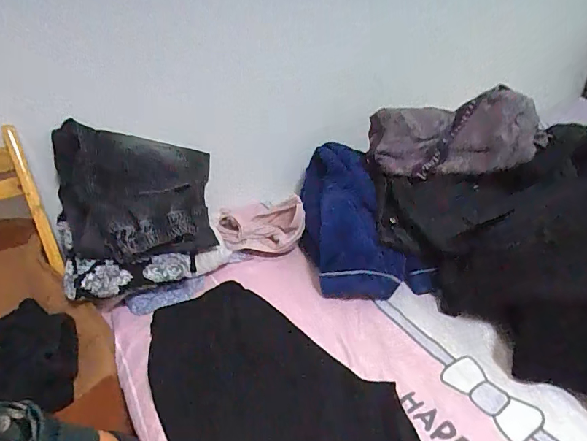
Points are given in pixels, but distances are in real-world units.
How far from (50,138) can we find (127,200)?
225 millimetres

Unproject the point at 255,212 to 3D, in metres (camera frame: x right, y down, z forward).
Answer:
(-0.095, -0.019, 1.018)

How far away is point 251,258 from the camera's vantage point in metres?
0.900

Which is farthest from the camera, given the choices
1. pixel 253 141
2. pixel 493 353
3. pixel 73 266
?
pixel 253 141

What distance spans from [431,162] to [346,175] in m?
0.203

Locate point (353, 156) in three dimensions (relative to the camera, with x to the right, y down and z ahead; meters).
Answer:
(0.144, -0.153, 0.980)

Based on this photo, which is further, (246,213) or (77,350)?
(246,213)

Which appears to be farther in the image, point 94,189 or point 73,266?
point 94,189

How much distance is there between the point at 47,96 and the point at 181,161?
11.06 inches

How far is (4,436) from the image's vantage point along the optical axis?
261 millimetres

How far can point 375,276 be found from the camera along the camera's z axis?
0.791m

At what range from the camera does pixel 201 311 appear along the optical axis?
728 millimetres

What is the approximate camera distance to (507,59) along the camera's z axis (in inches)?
49.31

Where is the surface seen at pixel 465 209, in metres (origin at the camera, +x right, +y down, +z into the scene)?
(0.334, -0.022, 0.788)

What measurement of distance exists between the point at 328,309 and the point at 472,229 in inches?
12.31

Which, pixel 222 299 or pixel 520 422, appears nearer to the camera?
pixel 520 422

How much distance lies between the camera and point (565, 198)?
69.0cm

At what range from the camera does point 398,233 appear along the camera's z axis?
845 mm

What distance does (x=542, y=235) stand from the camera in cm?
68.3

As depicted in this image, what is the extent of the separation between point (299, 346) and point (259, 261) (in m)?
0.267

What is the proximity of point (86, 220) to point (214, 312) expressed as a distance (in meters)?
0.321

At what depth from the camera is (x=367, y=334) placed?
2.349 ft

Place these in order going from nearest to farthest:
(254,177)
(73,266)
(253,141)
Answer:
1. (73,266)
2. (253,141)
3. (254,177)
